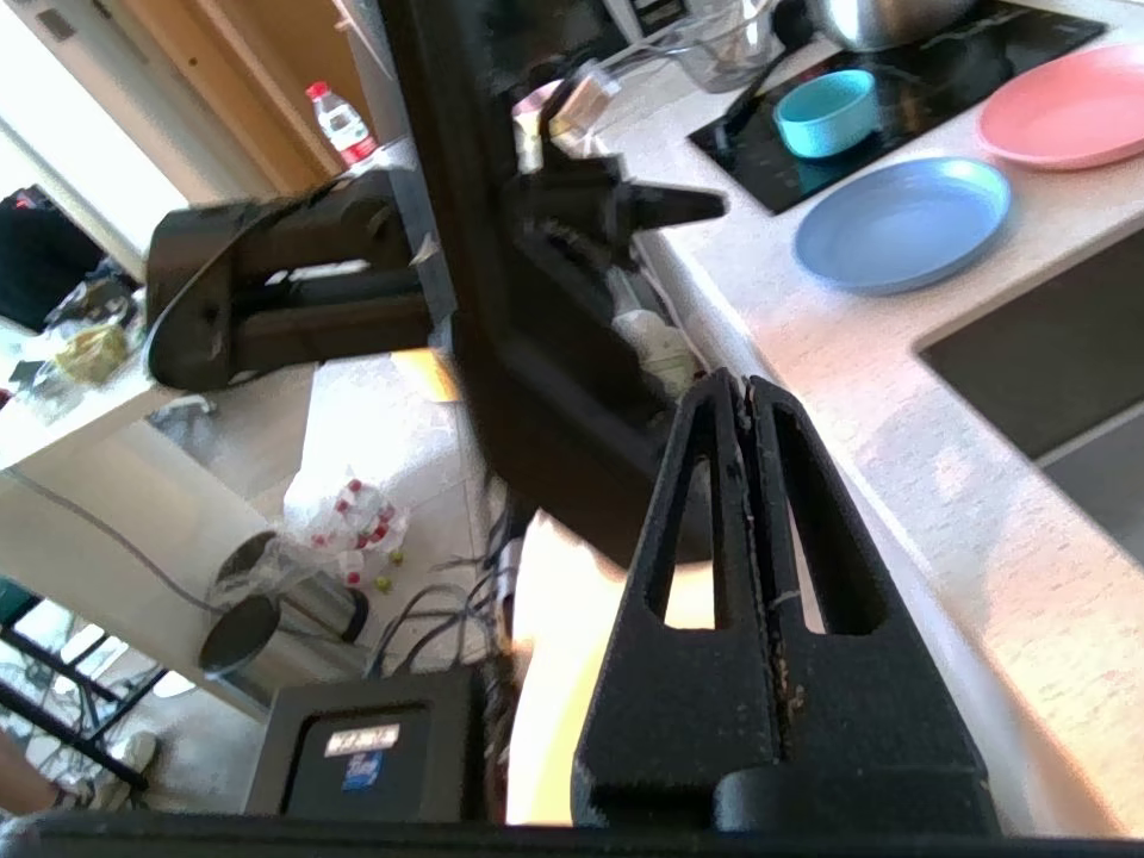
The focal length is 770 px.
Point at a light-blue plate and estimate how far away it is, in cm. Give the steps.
Pixel: (900, 228)
Edge pixels: (799, 262), (1009, 192)
Apparent size = √((1009 − 799)² + (262 − 192)²) = 221 px
Actual size ≈ 19.9 cm
Distance = focal length × actual size / apparent size = 770 × 19.9 / 221 = 69.3 cm
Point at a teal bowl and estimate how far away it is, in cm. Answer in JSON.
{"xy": [826, 111], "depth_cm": 91.8}
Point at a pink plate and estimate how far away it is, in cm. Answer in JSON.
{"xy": [1090, 109], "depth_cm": 76.7}
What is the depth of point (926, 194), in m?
0.770
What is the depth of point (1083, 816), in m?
0.396
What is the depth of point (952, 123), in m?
0.846
